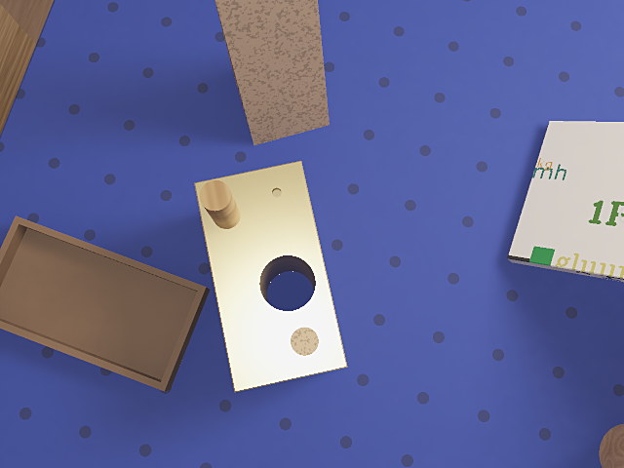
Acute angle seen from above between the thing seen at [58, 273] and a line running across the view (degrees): 20
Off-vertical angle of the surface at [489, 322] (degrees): 90
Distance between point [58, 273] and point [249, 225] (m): 0.116
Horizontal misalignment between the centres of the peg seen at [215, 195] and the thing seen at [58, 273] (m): 0.080
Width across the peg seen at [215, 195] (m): 0.012
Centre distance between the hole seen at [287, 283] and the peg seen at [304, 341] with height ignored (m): 0.026
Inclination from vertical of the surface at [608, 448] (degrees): 0
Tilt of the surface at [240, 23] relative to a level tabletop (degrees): 71
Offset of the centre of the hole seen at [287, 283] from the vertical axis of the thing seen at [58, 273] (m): 0.100
